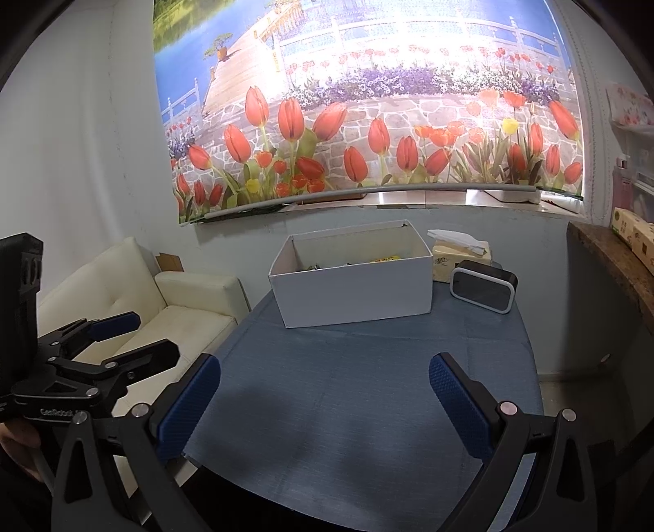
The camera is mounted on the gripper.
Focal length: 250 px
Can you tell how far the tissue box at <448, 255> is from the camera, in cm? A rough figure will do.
48 cm.

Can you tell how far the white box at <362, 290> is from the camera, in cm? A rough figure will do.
43 cm.

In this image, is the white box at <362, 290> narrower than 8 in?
Nope.

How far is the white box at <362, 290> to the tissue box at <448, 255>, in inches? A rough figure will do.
8 in.

